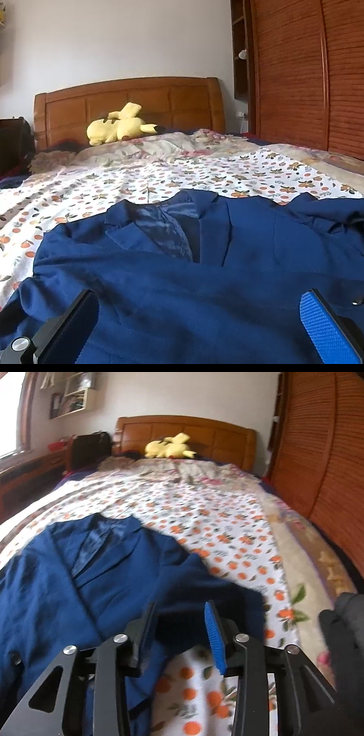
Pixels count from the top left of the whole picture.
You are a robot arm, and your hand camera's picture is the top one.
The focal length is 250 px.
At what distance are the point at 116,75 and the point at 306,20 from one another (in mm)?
1400

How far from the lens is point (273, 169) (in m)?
0.81

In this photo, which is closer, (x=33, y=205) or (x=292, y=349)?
(x=292, y=349)

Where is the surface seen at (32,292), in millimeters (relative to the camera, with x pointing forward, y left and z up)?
(221, 171, -114)

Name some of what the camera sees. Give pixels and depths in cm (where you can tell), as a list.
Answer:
- slatted wardrobe [362, 50]: 72.7 cm
- navy blue blazer [201, 297]: 22.5 cm
- wooden headboard [129, 99]: 178.6 cm
- flower-print bedspread [241, 168]
- yellow plush toy [120, 127]: 160.9 cm

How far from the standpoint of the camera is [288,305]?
0.20 m

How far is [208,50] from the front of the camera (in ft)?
6.39

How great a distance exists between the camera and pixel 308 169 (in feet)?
2.33

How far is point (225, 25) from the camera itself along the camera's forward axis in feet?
6.28

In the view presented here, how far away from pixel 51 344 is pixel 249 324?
6.35 inches

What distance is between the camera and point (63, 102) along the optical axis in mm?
1674

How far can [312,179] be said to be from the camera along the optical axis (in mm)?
650

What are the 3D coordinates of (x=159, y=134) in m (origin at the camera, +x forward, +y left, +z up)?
(1.624, 0.148, 0.317)

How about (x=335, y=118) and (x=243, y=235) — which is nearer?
(x=243, y=235)

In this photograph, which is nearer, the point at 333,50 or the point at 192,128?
the point at 333,50

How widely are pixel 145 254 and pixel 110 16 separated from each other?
2.07 meters

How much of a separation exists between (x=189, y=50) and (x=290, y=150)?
1.45 m

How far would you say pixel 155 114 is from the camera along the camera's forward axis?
1832mm
